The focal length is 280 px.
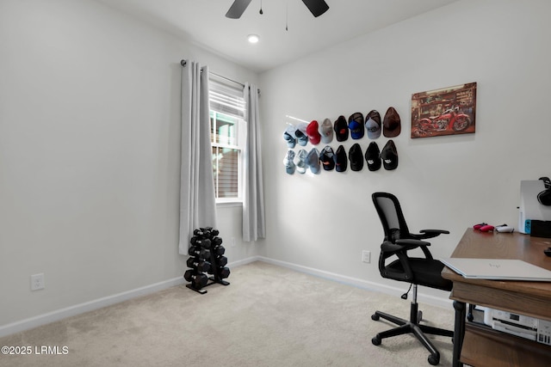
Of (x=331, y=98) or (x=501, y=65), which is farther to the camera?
(x=331, y=98)

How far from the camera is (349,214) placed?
3076 mm

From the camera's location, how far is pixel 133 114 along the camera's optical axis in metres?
2.69

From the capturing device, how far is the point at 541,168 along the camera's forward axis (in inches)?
81.0

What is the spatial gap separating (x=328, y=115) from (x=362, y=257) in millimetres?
1652

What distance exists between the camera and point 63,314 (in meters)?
2.24

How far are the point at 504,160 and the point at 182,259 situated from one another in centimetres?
319

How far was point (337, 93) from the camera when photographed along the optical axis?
3.17 m

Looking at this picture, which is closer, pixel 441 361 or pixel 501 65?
pixel 441 361

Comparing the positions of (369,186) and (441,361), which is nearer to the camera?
(441,361)

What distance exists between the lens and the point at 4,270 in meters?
2.01

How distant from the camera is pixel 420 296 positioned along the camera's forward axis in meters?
2.56

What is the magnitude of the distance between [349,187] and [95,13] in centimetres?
294

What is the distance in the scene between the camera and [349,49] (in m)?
3.08

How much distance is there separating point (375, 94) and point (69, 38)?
9.29 feet

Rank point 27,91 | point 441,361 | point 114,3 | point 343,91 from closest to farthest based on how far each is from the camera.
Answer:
point 441,361, point 27,91, point 114,3, point 343,91

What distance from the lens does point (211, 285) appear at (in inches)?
118

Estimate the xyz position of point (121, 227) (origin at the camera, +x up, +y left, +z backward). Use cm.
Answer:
(-42, 146, -262)

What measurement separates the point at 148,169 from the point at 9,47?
4.39ft

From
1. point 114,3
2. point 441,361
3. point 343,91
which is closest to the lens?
point 441,361

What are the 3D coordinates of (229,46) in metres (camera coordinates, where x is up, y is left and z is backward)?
(1.61, 0.54, -3.25)

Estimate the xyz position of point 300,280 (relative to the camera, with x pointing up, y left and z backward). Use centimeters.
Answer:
(-112, -29, -317)

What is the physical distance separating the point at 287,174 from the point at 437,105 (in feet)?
6.04
